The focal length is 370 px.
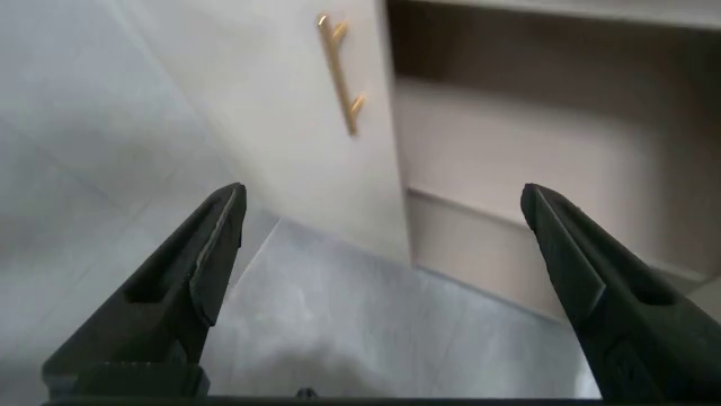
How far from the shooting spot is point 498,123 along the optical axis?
2.031 ft

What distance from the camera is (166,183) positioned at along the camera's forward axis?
0.666 m

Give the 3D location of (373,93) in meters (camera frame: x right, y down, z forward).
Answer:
(0.012, -0.104, 0.349)

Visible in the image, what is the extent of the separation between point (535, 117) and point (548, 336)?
45.1 cm

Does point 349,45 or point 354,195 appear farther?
point 354,195

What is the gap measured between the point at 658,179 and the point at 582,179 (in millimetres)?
96

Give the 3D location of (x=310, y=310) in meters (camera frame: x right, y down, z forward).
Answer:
(-0.124, 0.266, 0.908)

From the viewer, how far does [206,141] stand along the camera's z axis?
0.696m

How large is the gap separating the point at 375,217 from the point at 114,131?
0.421 m

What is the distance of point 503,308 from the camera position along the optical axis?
2.628 ft

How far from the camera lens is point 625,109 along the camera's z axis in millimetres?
593

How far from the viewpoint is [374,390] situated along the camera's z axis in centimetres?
79.3

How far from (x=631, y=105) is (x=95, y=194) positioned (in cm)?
86.1

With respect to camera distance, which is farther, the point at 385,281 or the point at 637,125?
the point at 385,281

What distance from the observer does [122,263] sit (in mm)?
647

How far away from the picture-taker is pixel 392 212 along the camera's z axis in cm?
53.0

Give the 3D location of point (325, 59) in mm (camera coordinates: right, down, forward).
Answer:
(-33, -133, 342)

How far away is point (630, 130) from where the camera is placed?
57.3cm

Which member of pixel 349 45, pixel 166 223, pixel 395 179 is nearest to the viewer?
pixel 349 45

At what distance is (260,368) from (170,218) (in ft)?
1.383

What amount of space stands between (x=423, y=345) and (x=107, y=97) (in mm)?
746

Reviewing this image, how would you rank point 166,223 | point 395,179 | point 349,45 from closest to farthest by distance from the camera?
point 349,45, point 395,179, point 166,223

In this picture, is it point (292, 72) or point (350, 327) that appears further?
point (350, 327)
